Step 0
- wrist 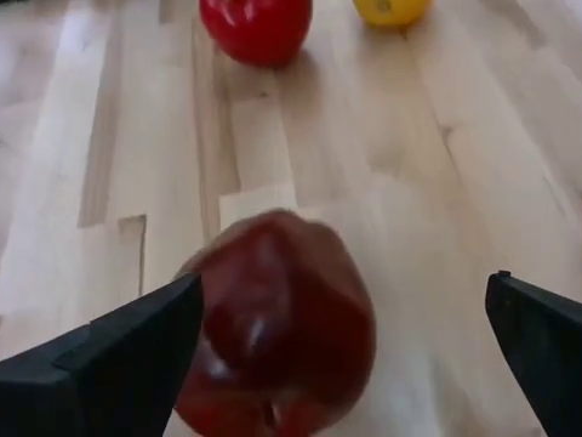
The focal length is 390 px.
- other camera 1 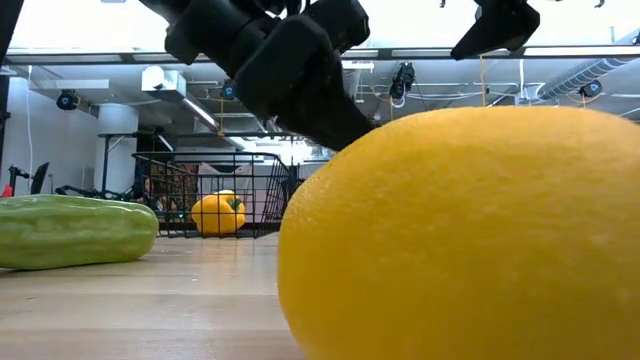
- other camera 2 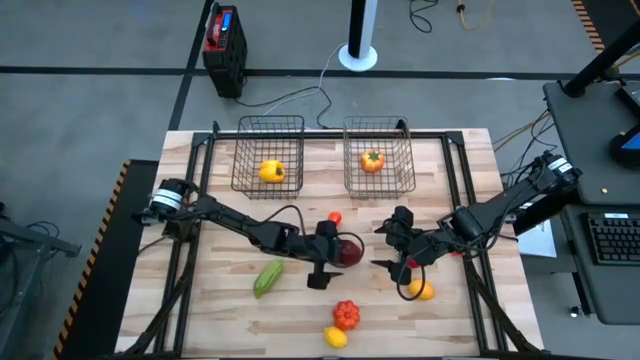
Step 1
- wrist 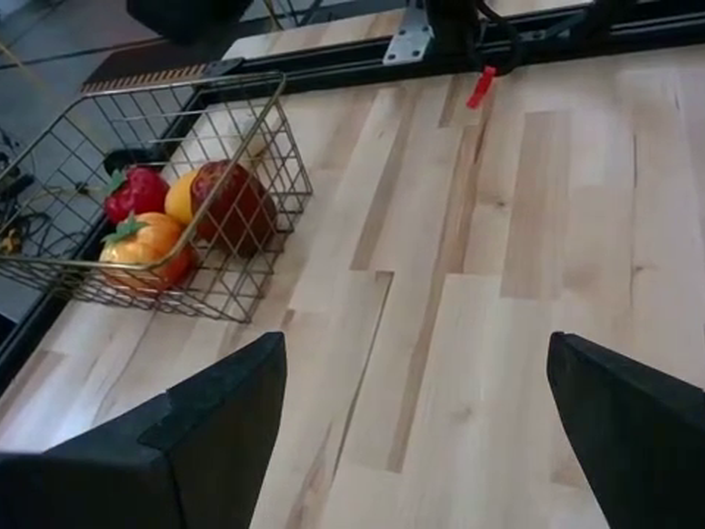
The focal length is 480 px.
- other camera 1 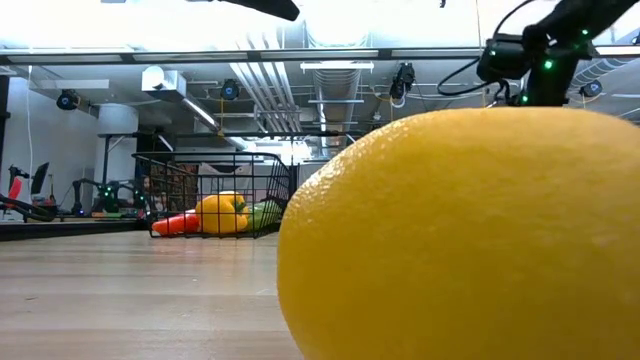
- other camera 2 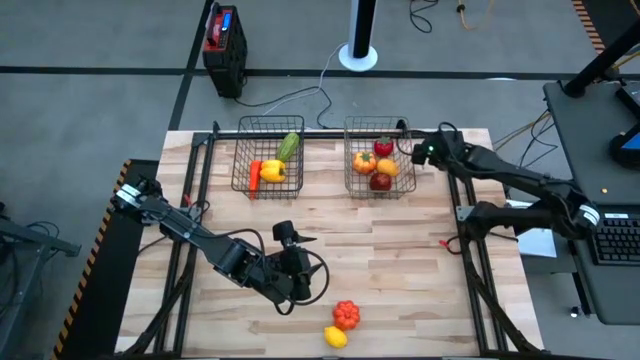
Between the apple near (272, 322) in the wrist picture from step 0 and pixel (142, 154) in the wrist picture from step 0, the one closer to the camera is the apple near (272, 322) in the wrist picture from step 0.
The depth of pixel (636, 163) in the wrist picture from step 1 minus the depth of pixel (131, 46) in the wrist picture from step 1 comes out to -326 cm.
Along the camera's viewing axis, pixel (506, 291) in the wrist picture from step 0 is 9 cm out.
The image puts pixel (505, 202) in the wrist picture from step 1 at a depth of 40 cm.
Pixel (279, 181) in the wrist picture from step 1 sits 52 cm from the camera.
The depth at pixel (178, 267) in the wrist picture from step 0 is 21 cm.
